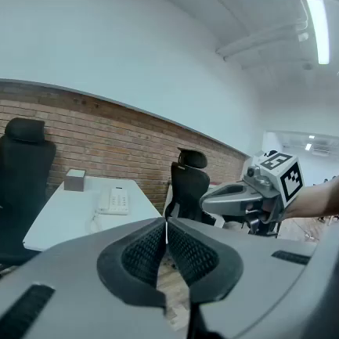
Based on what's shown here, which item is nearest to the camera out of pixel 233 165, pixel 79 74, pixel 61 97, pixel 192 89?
pixel 79 74

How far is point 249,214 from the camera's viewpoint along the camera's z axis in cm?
18.4

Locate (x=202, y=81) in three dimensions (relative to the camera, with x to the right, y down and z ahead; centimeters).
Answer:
(43.3, -110.6, 124.6)

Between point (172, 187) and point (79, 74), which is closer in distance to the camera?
point (79, 74)

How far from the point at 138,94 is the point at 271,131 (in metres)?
3.049

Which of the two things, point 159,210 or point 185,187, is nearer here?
point 185,187

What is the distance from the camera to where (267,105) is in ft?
7.175

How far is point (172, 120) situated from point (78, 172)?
0.980m

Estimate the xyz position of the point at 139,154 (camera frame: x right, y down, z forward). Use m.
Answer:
(-0.315, -0.151, 1.184)

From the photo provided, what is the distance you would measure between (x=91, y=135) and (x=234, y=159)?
244.5cm

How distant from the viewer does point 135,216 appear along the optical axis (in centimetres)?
59.3

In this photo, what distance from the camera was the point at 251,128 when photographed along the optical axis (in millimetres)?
2193

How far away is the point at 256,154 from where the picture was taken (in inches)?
96.59

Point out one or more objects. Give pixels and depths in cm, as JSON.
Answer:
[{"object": "telephone", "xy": [113, 200], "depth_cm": 60.4}]

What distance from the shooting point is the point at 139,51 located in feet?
2.546

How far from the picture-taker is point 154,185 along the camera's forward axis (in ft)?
4.513

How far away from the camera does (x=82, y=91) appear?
0.666 m

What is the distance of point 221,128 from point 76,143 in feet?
5.977
